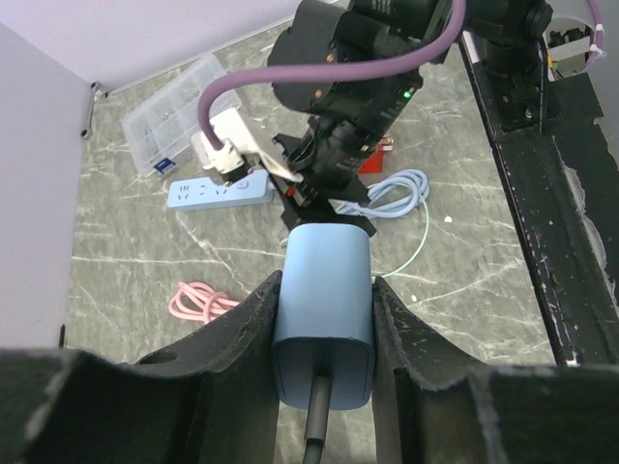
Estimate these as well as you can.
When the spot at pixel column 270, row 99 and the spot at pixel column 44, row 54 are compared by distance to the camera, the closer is the spot at pixel column 270, row 99.
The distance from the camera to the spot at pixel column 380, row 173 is 22 in.
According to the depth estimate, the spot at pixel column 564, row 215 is 18 in from the camera.
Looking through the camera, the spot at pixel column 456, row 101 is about 22 in away.
